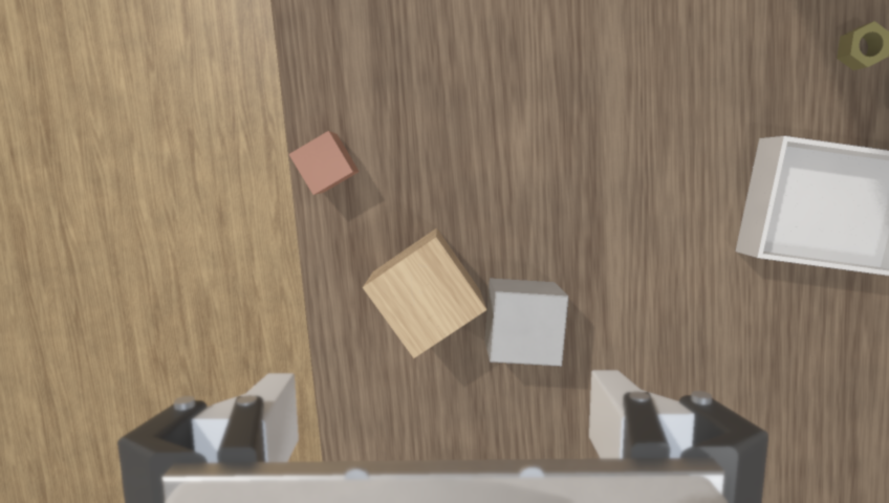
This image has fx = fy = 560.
How far away along the pointing direction is the cube at x=525, y=322 from the gripper fingertips?
Answer:
About 0.202 metres.
Relative to the gripper, is the cube at x=525, y=322 on the left? Yes or no?
Answer:
No.
Left/right offset of the block at x=324, y=162 with respect to the end effector?
Answer:
Left 0.077 metres.
Which direction and how far sideways to align the fingertips with the block at x=425, y=293?
Answer:
Left 0.011 metres.
How far forward, along the gripper's axis, is the nut from the tips of the jaws?
Answer:
About 0.250 metres.
how much do i slide the jaws over and up or down so they're lined up on the nut
Answer:
Right 0.296 metres, up 0.142 metres.
Which vertical adjustment, up or down in the camera picture, aims the jaws straight at the point at x=542, y=224?
Answer:
Up.
